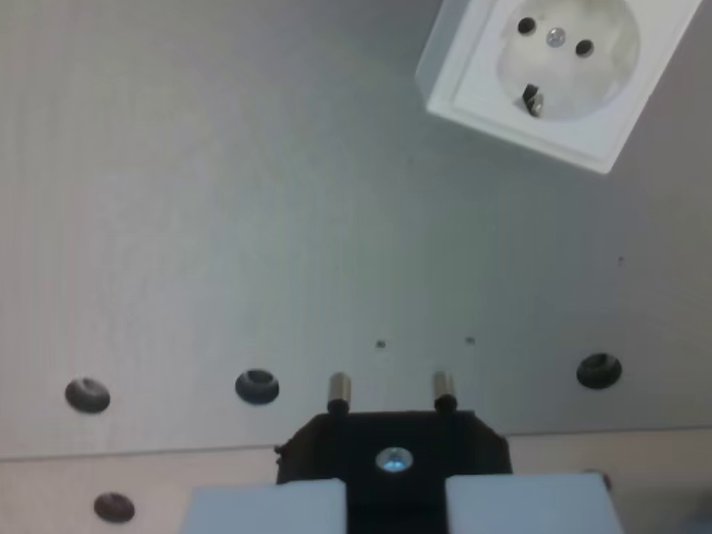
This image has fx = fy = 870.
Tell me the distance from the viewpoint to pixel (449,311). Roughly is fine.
~34 centimetres
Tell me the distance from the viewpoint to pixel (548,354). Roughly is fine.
~35 centimetres
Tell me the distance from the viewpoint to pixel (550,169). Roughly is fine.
~31 centimetres
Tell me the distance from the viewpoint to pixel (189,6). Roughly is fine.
~29 centimetres
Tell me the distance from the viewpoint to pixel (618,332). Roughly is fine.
~34 centimetres
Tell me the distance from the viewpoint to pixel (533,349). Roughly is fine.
~35 centimetres
